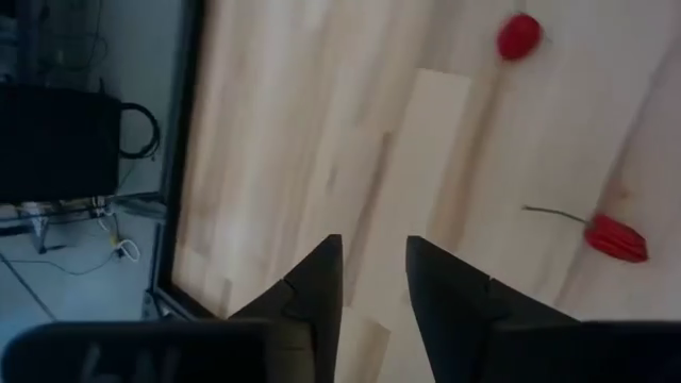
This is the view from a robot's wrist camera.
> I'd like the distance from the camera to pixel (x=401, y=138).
26.7cm
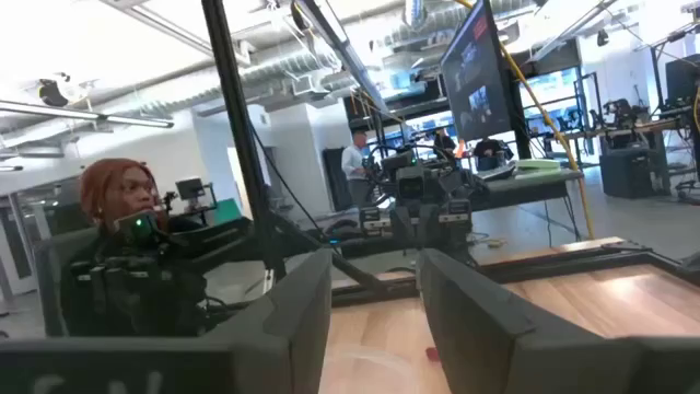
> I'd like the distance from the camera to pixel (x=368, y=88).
454.8cm
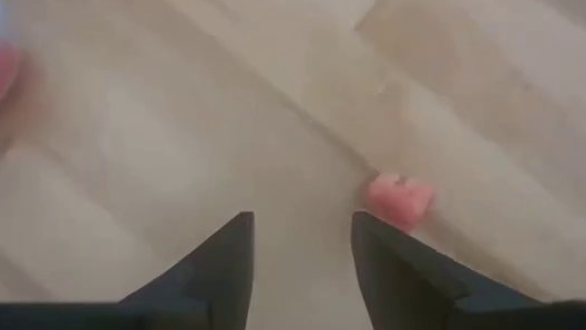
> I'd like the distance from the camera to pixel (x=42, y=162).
15.3cm
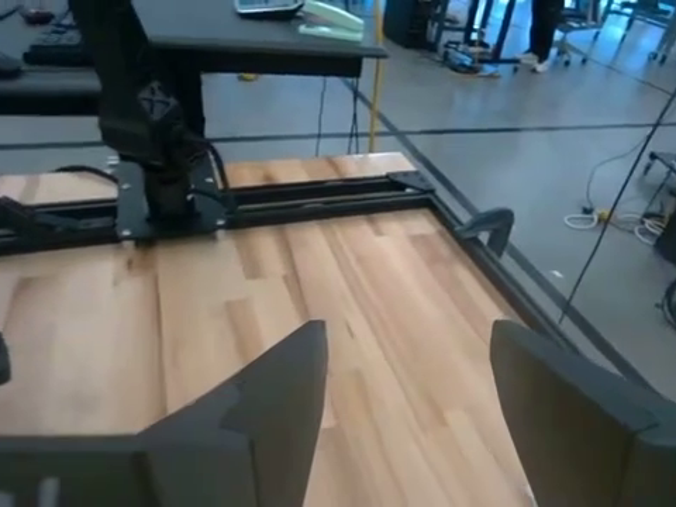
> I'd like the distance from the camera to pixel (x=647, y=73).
475.5cm
